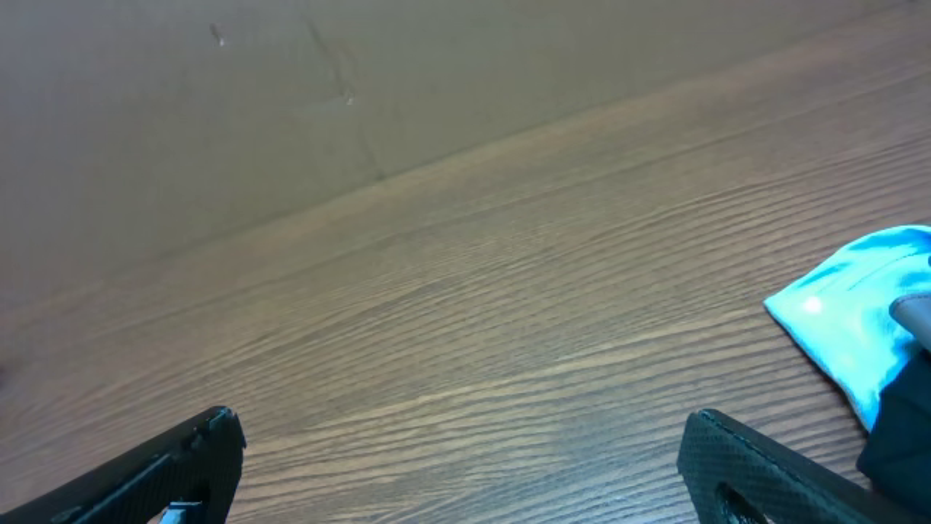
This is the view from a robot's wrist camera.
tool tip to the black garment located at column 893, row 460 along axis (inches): 2.7
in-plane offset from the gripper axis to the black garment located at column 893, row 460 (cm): right: 17.4, then down: 8.1
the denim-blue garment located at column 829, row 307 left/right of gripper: right
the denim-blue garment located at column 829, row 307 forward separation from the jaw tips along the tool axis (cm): 15.6
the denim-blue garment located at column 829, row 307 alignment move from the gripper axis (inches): right: 8.1, then down: 2.4
